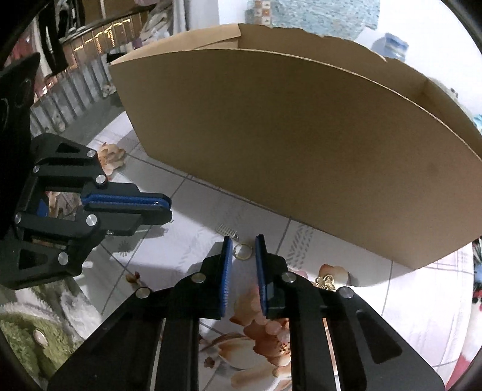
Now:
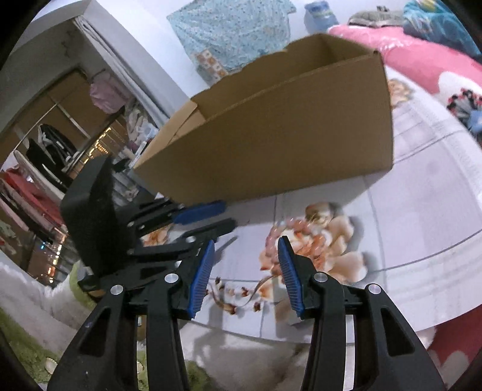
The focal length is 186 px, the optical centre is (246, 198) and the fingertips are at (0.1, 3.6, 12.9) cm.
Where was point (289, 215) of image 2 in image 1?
[300, 260]
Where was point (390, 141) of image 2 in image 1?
[447, 252]
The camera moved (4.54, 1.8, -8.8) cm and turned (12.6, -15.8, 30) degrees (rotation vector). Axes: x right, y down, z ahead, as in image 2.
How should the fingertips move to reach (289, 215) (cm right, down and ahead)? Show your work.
Same point in image 1: (300, 260)
Lens distortion: small
Corrected for the turn = (300, 260) rotated by (-12.6, 15.8, -30) degrees = (413, 261)
Parallax in x = 413 - 289 = 124 px
Pixels from centre = 413 - 246 = 167 px
Depth = (focal length × move right - pixels from centre × move ahead) / parallax = (186 × 4.54 - 167 × (-8.8)) / 124 = (844.44 - (-1469.6)) / 124 = 2314.04 / 124 = 18.7 cm
Right of the camera = (x - centre x) × depth / focal length = (289 - 246) × 18.7 / 186 = 4.3 cm
Down from the camera = (y - centre y) × depth / focal length = (215 - 198) × 18.7 / 186 = 1.7 cm
From the fingertips = (right, down, depth) - fingertips = (4.3, 1.7, 18.7) - (0.1, 3.6, 12.9) = (4.2, -1.9, 5.8) cm
Would closing now pinch that exact spot? no
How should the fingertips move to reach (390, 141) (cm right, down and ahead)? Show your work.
Same point in image 1: (447, 252)
Lens distortion: too large to triangulate
Depth by eye ≈ 11.4 cm
Right of the camera ≈ 11.9 cm
Down from the camera ≈ -4.7 cm
From the fingertips = (right, down, depth) - fingertips = (11.9, -4.7, 11.4) - (0.1, 3.6, 12.9) = (11.8, -8.3, -1.5) cm
Would closing now pinch that exact spot? no
